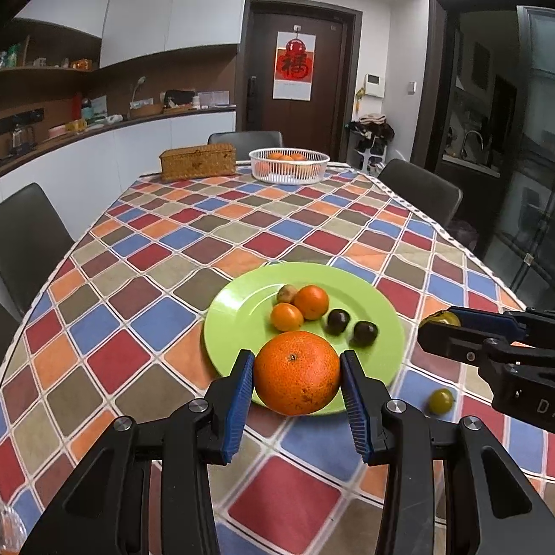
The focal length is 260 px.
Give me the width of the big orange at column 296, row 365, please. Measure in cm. about 4 cm
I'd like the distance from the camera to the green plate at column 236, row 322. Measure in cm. about 28 cm
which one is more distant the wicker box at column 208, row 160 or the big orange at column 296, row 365 the wicker box
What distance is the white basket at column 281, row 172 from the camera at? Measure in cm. about 74 cm
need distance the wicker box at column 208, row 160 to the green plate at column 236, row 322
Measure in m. about 0.68 m
